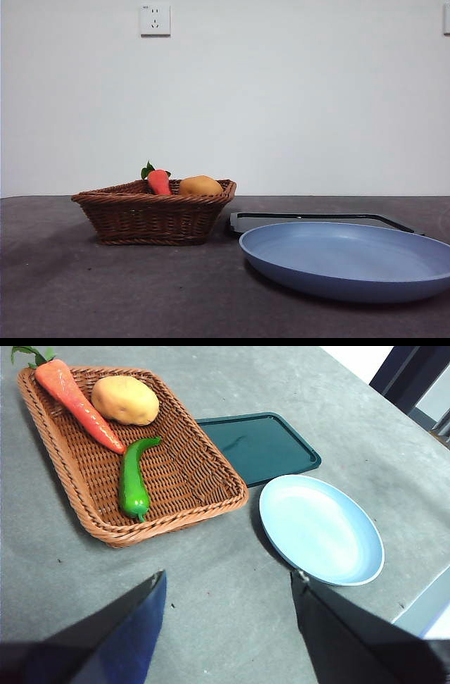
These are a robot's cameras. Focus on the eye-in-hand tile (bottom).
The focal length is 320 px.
(1) Confirm or deny: the potato at (125, 399) is wider than 3 centimetres.
A: No
B: Yes
Solution: B: Yes
(2) Between the blue plate at (365, 550) and the carrot at (76, 401), which is at greater depth?
A: the carrot
B: the blue plate
Solution: B: the blue plate
(3) Depth estimate for the wicker basket at (85, 496), please.
A: 18 centimetres
B: 31 centimetres
C: 10 centimetres
D: 53 centimetres
Solution: B: 31 centimetres
(4) between the potato at (125, 399) and the grey table at (225, 613) which is further from camera
A: the grey table
B: the potato
Solution: B: the potato
(5) From the camera, how far is the pepper at (132, 480)?
A: 72 centimetres
B: 139 centimetres
C: 37 centimetres
D: 19 centimetres
Solution: C: 37 centimetres
